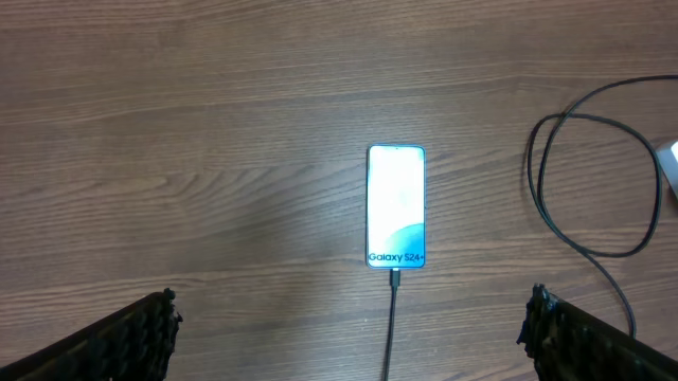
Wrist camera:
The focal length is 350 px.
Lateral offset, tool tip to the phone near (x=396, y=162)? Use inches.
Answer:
right 2.9
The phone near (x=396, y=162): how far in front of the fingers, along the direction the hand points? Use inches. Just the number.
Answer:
13.8
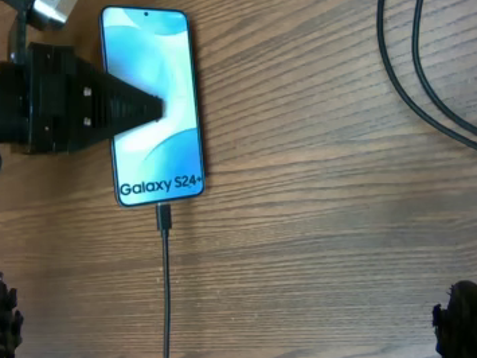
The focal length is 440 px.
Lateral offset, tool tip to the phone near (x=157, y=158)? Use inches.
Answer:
left 2.5
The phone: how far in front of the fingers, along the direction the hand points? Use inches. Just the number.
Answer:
9.4
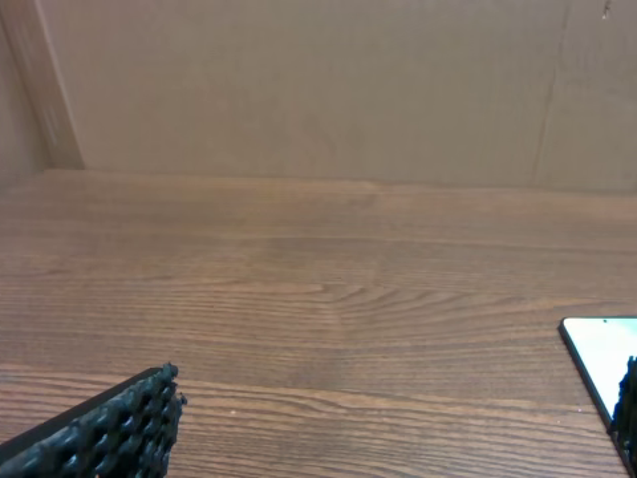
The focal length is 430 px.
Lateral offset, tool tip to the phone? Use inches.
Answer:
right 6.9
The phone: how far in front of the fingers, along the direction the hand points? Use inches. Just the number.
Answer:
7.8
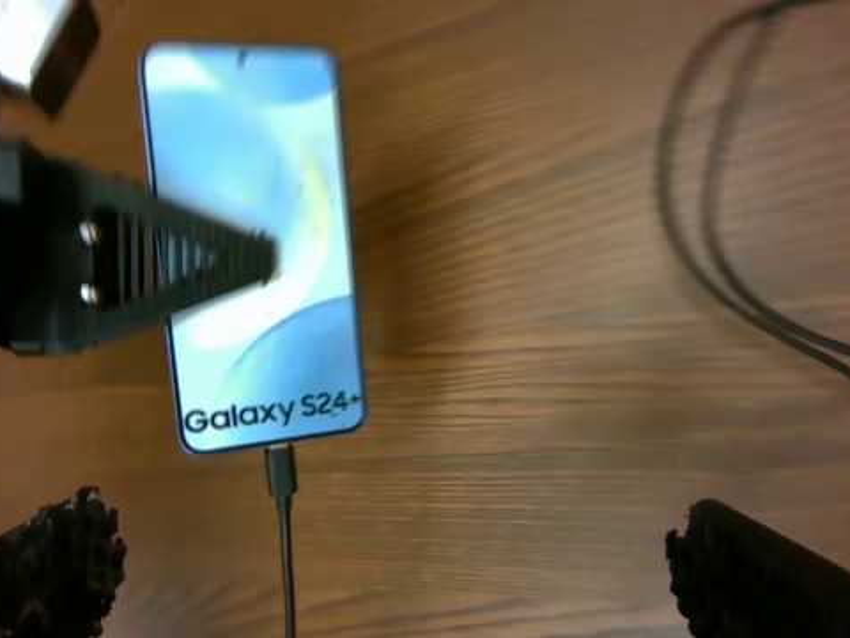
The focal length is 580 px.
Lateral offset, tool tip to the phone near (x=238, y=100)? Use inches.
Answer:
left 2.7
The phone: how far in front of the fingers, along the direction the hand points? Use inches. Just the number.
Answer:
6.9
